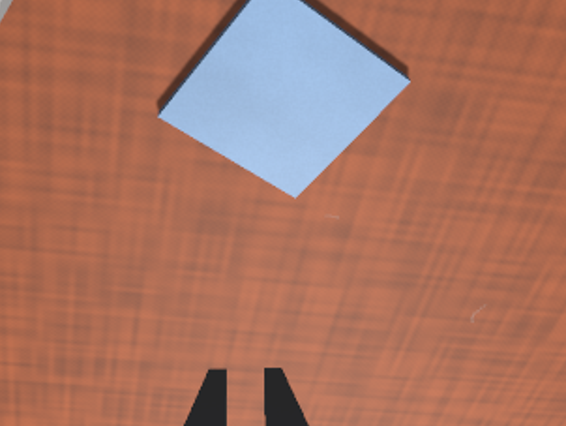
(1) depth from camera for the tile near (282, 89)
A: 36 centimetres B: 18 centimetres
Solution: B
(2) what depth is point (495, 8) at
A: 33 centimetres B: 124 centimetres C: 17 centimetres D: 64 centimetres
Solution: C
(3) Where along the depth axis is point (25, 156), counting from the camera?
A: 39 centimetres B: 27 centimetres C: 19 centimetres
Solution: C
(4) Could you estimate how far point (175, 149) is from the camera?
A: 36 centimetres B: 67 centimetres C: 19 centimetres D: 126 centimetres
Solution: C
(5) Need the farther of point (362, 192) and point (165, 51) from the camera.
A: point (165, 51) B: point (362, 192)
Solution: B
